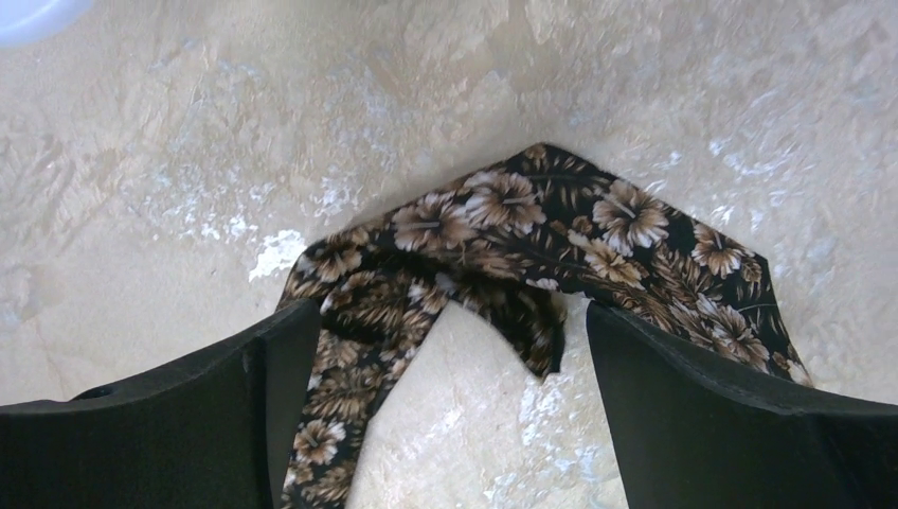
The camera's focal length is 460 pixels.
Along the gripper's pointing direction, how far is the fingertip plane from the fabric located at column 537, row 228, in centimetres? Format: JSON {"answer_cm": 4.2}
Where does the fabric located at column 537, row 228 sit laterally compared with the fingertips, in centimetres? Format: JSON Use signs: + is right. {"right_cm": 3.3}
